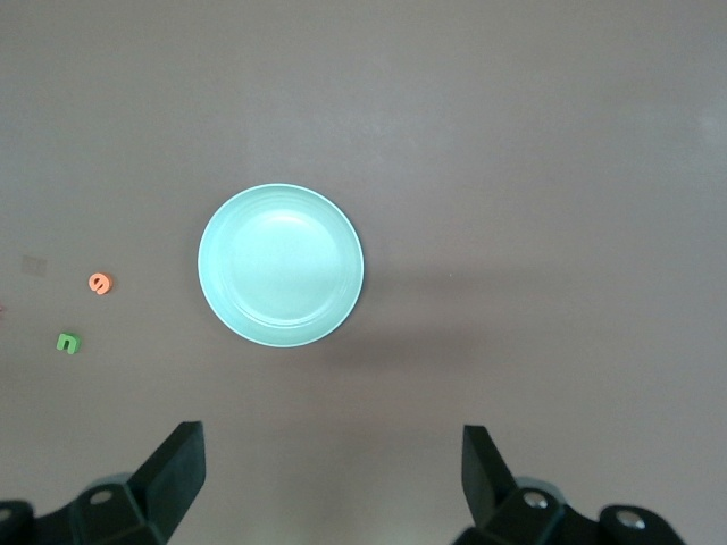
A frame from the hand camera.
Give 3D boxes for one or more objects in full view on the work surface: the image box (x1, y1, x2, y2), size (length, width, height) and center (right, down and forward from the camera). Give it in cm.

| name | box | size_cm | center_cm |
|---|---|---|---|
| light turquoise plate | [198, 184, 364, 347] | [19.4, 19.3, 2.1] | [-9.9, -0.8, 54.1] |

